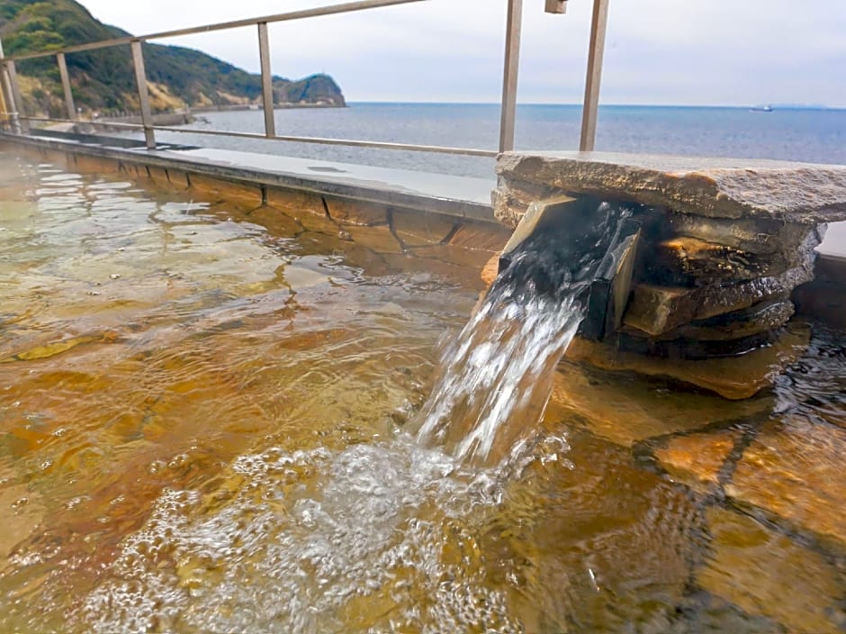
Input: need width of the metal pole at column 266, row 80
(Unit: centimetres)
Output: Approximately 5.8 cm.
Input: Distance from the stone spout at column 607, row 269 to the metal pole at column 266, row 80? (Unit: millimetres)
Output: About 2291 mm apart.
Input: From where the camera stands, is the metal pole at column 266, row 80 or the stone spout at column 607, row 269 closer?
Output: The stone spout.
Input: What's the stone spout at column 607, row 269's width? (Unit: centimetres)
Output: I'd say 30.5 cm.
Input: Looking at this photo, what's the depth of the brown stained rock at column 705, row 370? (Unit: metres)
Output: About 1.395 m from the camera.
